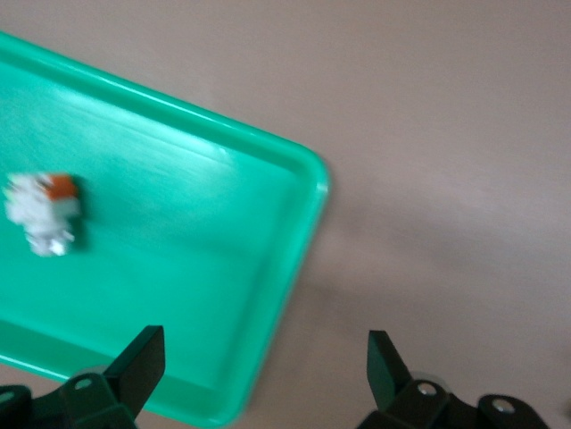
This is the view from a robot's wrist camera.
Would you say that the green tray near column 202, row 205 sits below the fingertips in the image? No.
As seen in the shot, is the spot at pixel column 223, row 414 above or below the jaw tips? In the shot, the spot at pixel column 223, row 414 is below the jaw tips.
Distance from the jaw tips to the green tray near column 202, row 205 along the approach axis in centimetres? Approximately 12.7 centimetres.
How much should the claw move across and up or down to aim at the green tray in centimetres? 6.0 centimetres left and 6.2 centimetres up, then it's aligned.
